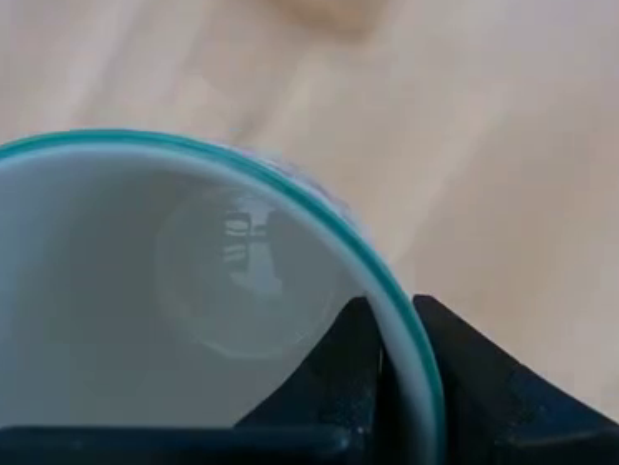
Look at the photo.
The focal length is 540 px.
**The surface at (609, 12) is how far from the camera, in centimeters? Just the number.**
25.6

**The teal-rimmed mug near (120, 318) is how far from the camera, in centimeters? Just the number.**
14.4

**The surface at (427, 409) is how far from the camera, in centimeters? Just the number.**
7.5

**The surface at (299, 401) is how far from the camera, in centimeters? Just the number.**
6.5

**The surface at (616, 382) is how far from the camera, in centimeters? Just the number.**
29.3

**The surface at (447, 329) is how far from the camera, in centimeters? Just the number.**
8.8

